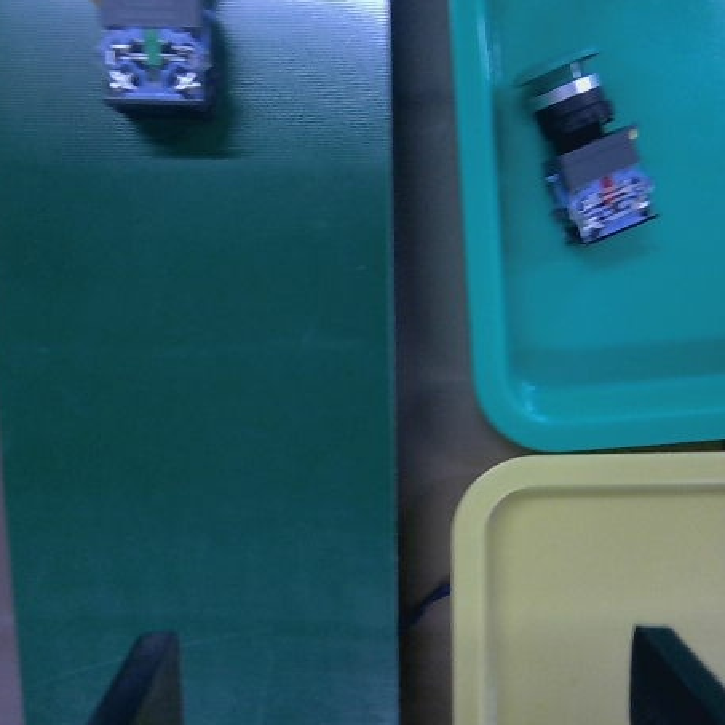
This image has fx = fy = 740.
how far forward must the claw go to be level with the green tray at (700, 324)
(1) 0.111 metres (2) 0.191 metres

(2)

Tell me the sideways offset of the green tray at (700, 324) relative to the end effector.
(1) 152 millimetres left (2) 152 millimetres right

(2)

